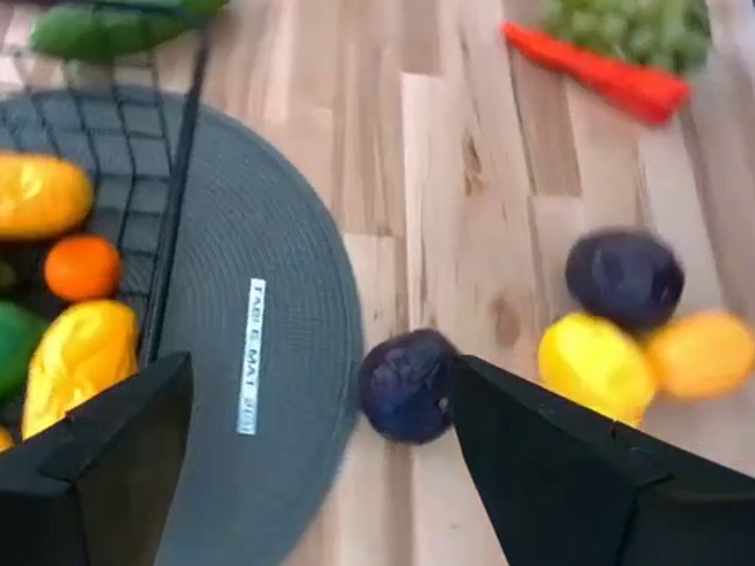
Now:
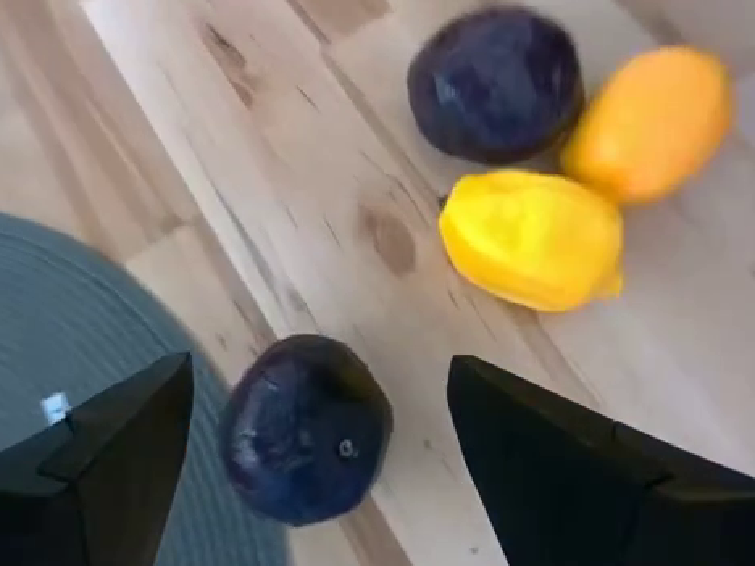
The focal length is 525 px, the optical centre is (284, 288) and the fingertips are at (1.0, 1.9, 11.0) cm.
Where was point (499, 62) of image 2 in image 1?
[637, 266]
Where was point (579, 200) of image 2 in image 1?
[640, 364]
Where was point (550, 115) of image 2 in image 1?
[651, 310]
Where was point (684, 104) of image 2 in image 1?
[727, 351]
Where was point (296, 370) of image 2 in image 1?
[441, 346]
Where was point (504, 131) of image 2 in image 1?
[619, 302]
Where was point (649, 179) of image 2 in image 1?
[685, 380]
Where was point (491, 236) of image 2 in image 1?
[577, 354]
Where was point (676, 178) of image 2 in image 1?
[701, 391]
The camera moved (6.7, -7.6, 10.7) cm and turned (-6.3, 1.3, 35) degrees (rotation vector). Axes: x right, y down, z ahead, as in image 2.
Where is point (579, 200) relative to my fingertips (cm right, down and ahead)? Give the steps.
In image 1: (640, 364)
Lens distortion: small
With the camera's turn undone = (640, 364) rotated by (6.3, -1.3, -35) degrees = (590, 95)
Parallax in y = 95 - 200 = -105 px
Pixels from centre = 95 - 288 = -193 px
Depth = (focal length × move down - pixels from centre × move ahead) / parallax = (525 × (-7.6) - (-193) × 10.7) / (-105) = (-3990 - (-2065.1)) / (-105) = -1924.9 / (-105) = 18.3 cm
Right of the camera = (x - centre x) × depth / focal length = (579 - 284) × 18.3 / 525 = 10.3 cm
Down from the camera = (y - centre y) × depth / focal length = (200 - 288) × 18.3 / 525 = -3.1 cm
Offset = (right, down, depth) - fingertips = (10.3, -3.1, 18.3) - (1.0, 1.9, 11.0) = (9.3, -5.0, 7.3) cm
Between the fingers? no
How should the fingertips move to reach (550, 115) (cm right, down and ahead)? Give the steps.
In image 1: (651, 310)
Lens distortion: small
With the camera's turn undone = (651, 310) rotated by (6.3, -1.3, -35) degrees = (572, 43)
Parallax in y = 43 - 115 = -72 px
Pixels from centre = 43 - 288 = -245 px
Depth = (focal length × move down - pixels from centre × move ahead) / parallax = (525 × (-7.6) - (-245) × 10.7) / (-72) = (-3990 - (-2621.5)) / (-72) = -1368.5 / (-72) = 19.0 cm
Right of the camera ≈ 9.8 cm
Down from the camera ≈ -6.3 cm
Offset = (right, down, depth) - fingertips = (9.8, -6.3, 19.0) - (1.0, 1.9, 11.0) = (8.8, -8.2, 8.0) cm
Between the fingers? no
